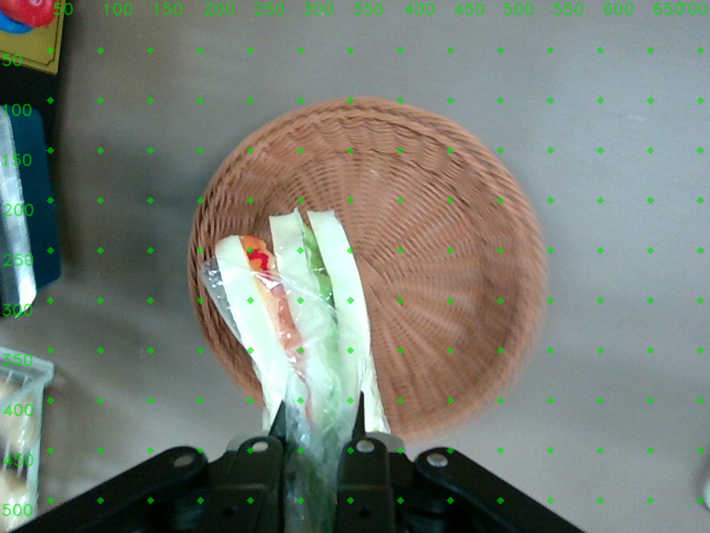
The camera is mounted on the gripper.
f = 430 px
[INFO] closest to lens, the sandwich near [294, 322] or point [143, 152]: sandwich near [294, 322]
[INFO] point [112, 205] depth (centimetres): 42.5
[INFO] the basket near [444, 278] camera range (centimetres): 37.9
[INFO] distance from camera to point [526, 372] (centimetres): 40.8
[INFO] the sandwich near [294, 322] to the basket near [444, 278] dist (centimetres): 25.3
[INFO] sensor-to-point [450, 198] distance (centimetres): 36.3
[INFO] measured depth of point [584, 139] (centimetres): 34.8
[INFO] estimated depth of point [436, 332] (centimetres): 39.3
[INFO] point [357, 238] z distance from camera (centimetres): 38.0
